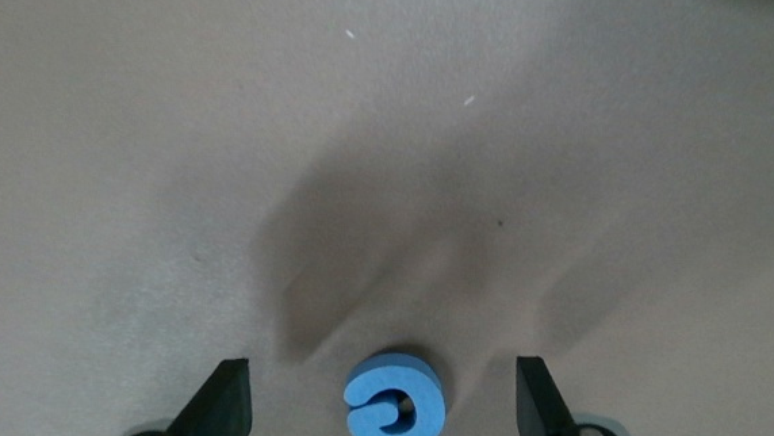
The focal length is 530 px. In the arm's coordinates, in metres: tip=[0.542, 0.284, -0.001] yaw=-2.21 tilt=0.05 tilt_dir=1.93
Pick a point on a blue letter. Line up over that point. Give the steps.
Blue letter: at (397, 404)
Going straight down, the gripper lands at: (382, 372)
Error right in the picture ≈ 0.005 m
Error up in the picture ≈ -0.009 m
Picture right, in the arm's axes = (cos(yaw), sin(yaw)) = (cos(-2.21), sin(-2.21)) = (-0.597, -0.803)
Picture up, in the arm's axes = (-sin(yaw), cos(yaw)) = (0.803, -0.597)
Move = error right × picture right + error up × picture up = 0.005 × (-0.597, -0.803) + (-0.009) × (0.803, -0.597) = (-0.010, 0.001) m
Target = tip + move = (0.542, 0.284) + (-0.010, 0.001) = (0.532, 0.285) m
Length of the move = √((-0.010)² + 0.001²) = 0.010 m
Lined up before the move (within 0.02 m)? 0.010 < 0.02, so yes
